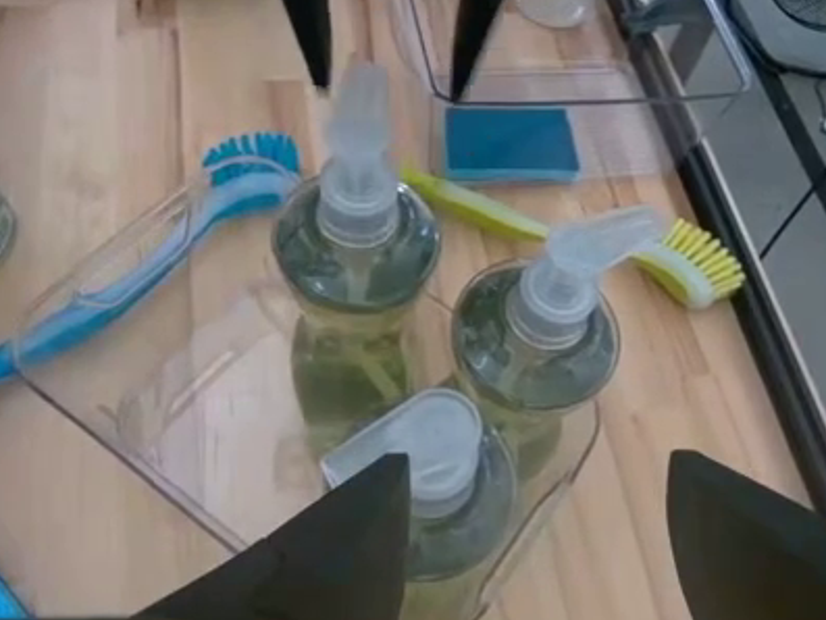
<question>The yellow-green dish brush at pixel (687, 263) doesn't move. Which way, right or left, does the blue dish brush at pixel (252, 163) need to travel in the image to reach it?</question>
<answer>right</answer>
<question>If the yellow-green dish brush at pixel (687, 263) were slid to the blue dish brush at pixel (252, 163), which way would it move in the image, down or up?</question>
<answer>up</answer>
